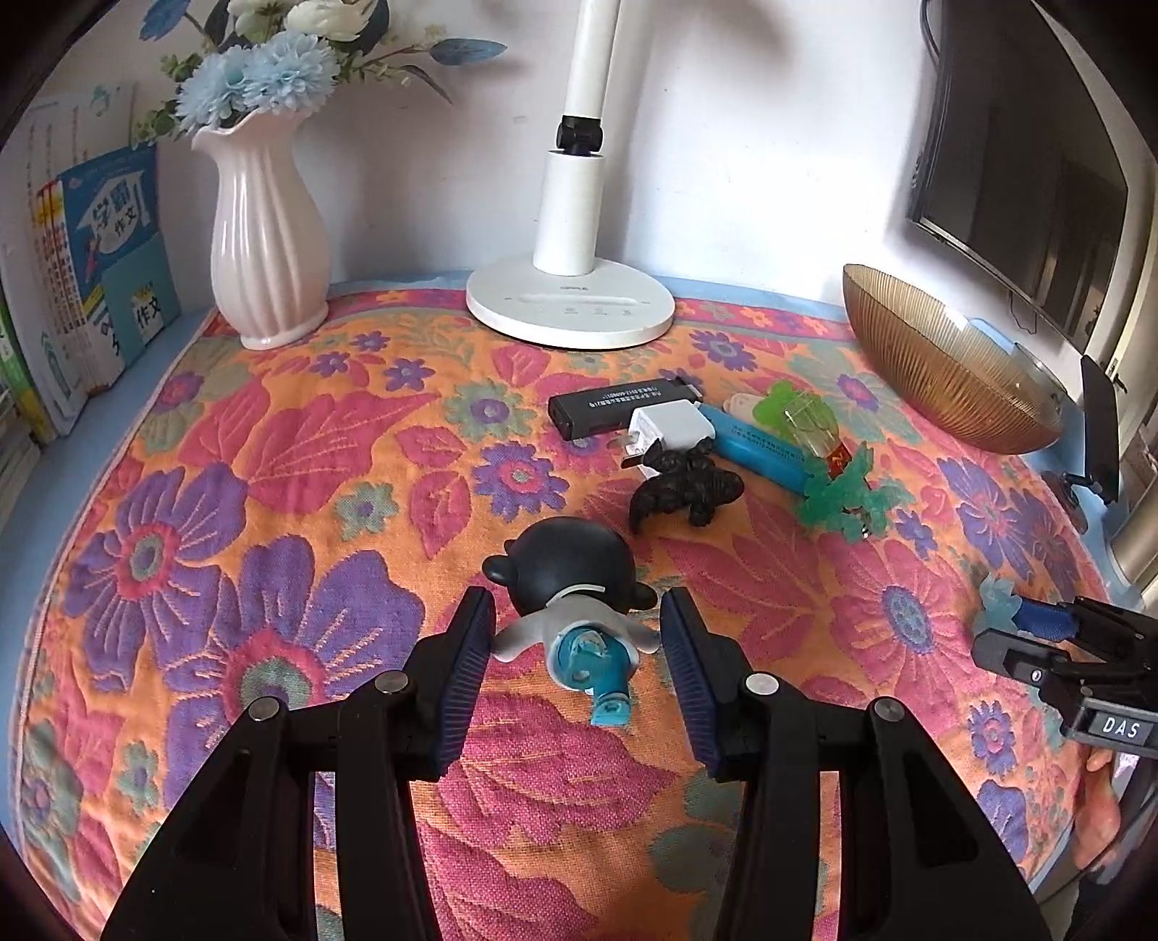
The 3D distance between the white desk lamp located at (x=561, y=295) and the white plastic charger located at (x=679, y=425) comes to 6.4 inches.
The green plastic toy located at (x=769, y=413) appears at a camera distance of 8.4 inches.
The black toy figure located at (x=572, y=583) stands 1.9 inches high.
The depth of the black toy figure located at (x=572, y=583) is 4.1 inches.
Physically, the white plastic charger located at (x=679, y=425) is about 1.5 inches in length.
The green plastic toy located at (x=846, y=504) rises 1.5 inches from the table.
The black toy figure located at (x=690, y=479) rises 0.8 inches from the table.
